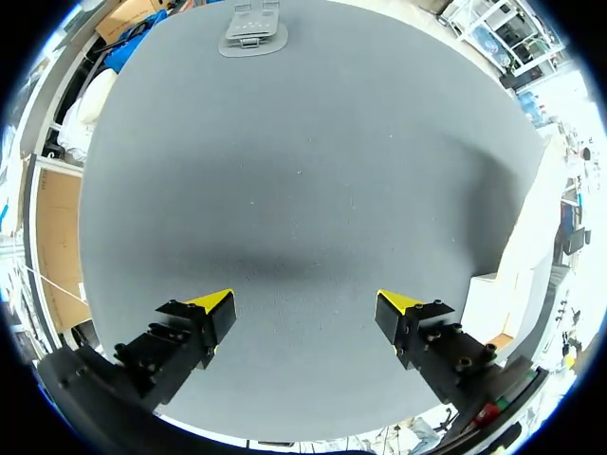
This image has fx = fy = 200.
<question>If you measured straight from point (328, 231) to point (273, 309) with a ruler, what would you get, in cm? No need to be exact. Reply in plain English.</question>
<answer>The actual distance between point (328, 231) and point (273, 309) is close to 8 centimeters.</answer>
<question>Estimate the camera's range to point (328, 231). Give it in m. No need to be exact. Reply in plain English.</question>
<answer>From the lens, point (328, 231) is about 0.16 meters away.</answer>
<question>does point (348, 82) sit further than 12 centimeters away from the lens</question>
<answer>Yes.</answer>
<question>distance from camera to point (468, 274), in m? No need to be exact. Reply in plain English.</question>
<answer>Point (468, 274) sits 0.18 meters from the camera.</answer>
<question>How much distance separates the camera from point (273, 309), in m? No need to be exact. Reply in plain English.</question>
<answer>From the viewpoint of this photo, point (273, 309) is 0.16 meters away.</answer>
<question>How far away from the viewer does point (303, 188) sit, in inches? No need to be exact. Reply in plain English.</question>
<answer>The range from the camera to point (303, 188) is 6 inches.</answer>
